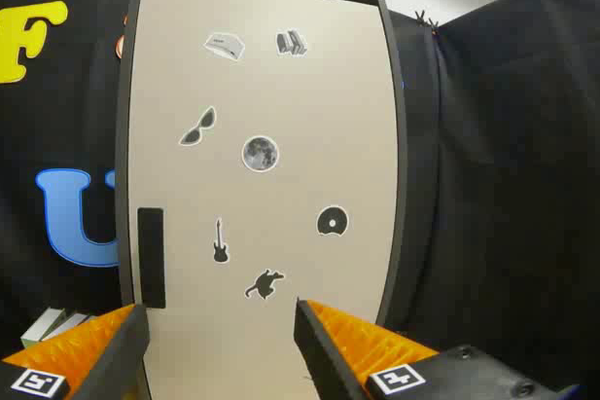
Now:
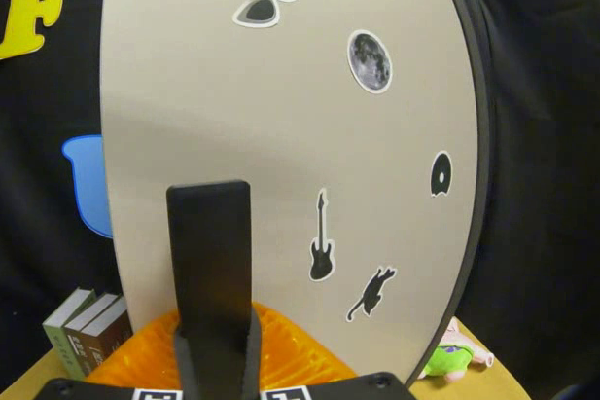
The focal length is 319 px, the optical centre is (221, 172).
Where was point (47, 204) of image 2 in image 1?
[16, 225]
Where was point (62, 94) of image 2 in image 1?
[38, 125]
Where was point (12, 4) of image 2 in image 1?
out of view
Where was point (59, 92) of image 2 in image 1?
[35, 123]
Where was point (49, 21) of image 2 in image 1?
[31, 53]
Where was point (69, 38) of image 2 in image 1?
[47, 75]
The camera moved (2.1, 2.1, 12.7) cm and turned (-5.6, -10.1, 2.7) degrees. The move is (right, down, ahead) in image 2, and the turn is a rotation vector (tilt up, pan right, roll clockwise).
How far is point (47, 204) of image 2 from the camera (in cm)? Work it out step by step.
In image 1: (16, 225)
Lens distortion: too large to triangulate
Depth by eye ≈ 71.8 cm
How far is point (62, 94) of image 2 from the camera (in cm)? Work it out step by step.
In image 1: (38, 125)
Lens distortion: too large to triangulate
Depth by eye ≈ 68.9 cm
